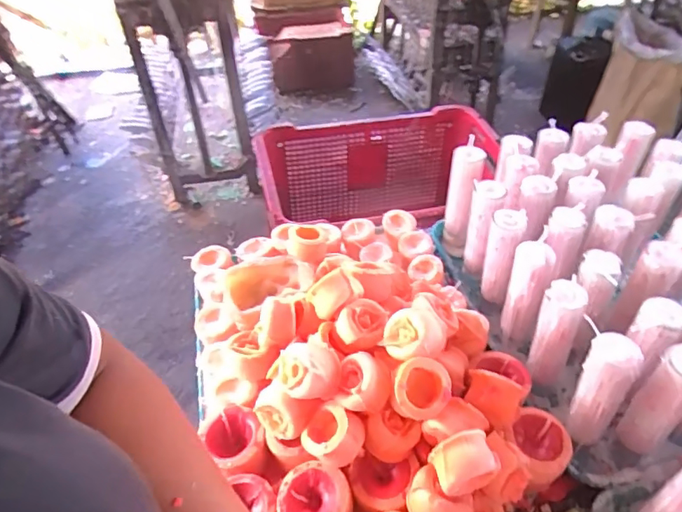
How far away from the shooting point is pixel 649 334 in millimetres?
489

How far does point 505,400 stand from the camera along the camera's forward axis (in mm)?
491

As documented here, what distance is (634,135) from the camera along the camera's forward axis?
715 mm

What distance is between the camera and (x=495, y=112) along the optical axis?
2.340m

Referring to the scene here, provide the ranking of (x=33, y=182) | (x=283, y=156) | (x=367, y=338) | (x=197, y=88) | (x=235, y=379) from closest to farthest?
(x=367, y=338) → (x=235, y=379) → (x=283, y=156) → (x=197, y=88) → (x=33, y=182)

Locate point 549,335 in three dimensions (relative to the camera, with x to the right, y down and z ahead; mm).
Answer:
(219, 83, 536)

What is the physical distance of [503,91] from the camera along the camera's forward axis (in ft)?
7.488

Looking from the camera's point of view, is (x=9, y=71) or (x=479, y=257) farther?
(x=9, y=71)

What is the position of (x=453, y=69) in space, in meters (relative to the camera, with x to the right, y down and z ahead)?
(0.474, -0.789, 2.181)

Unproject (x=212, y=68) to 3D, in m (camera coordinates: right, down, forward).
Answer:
(-0.566, -0.826, 2.336)

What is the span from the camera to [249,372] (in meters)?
0.578

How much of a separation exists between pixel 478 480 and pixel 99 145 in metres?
2.202

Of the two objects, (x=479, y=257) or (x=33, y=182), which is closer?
(x=479, y=257)

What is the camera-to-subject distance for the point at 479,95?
229.1 centimetres

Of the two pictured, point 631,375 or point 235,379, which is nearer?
point 631,375

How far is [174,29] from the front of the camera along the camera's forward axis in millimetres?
1901

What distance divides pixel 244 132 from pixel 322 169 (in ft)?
2.765

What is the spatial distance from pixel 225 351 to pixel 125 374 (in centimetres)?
27.0

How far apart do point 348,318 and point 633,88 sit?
5.849 ft

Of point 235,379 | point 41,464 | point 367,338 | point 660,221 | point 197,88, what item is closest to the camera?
point 41,464

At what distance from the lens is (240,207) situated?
2.181 metres

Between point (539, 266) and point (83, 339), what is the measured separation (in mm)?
440

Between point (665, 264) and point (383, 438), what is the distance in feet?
1.128
